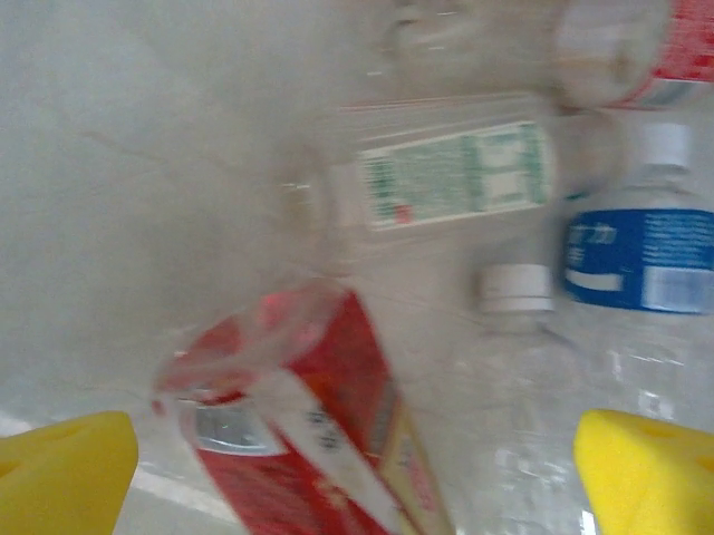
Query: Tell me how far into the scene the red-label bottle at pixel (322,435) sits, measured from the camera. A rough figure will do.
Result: 0.12 m
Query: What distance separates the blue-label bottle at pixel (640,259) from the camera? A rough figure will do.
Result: 0.19 m
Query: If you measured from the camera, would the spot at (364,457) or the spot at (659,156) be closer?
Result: the spot at (364,457)
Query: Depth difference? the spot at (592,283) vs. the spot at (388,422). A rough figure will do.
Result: 0.07 m
